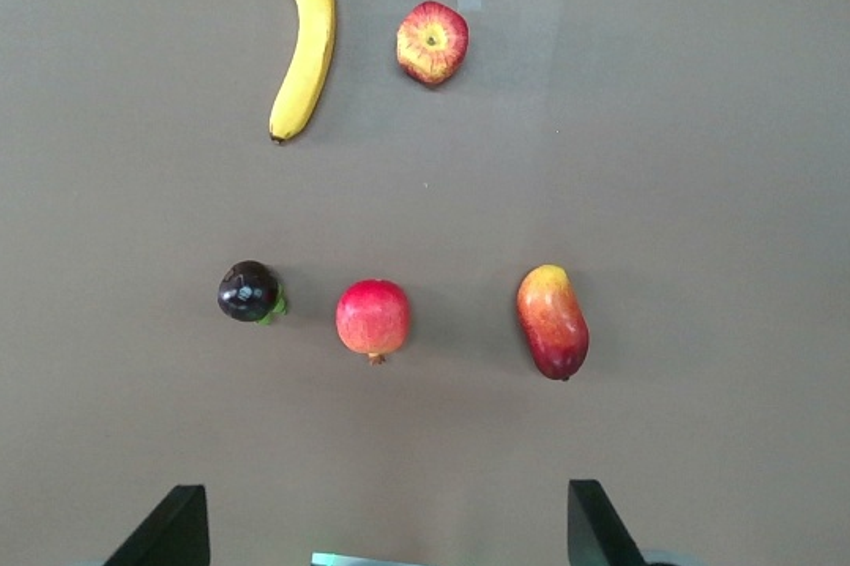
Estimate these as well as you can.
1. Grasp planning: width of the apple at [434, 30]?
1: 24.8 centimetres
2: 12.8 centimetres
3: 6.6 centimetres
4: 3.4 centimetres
3: 6.6 centimetres
